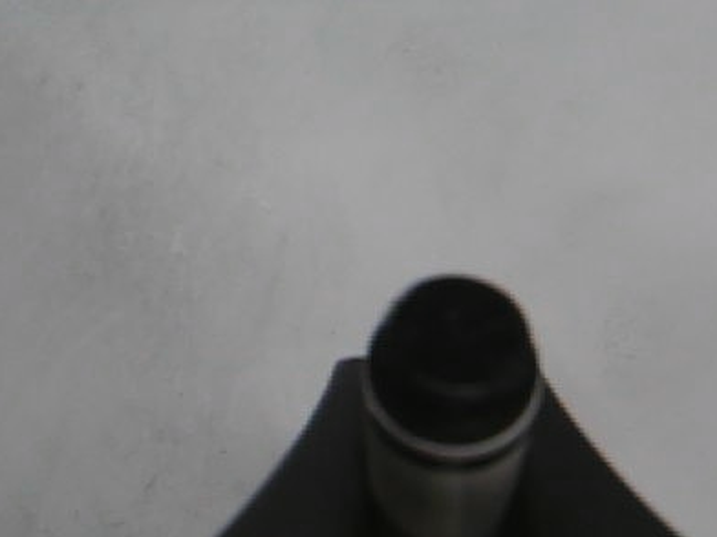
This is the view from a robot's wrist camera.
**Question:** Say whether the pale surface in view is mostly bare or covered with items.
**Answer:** Mostly bare

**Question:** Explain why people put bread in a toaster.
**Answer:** People toast bread to make it warm, crisp and browned.

**Question:** From the spot at x=580, y=41, how far is point x=138, y=198 (millimetres)? A rough figure will do.
**Answer:** 128 millimeters

**Question:** I'm trying to figure out if the spot at x=580, y=41 or point x=449, y=331 is closer to the camera. Which?
**Answer:** point x=449, y=331

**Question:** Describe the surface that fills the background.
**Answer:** A plain, smudged grey surface

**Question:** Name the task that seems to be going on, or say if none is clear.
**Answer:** No clear task

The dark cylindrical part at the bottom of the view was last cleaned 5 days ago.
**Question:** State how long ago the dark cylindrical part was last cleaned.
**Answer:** 5 days ago

**Question:** I want to know how far point x=152, y=147 is from point x=496, y=389. (in millimetres) A rough figure will do.
**Answer:** 202 millimeters

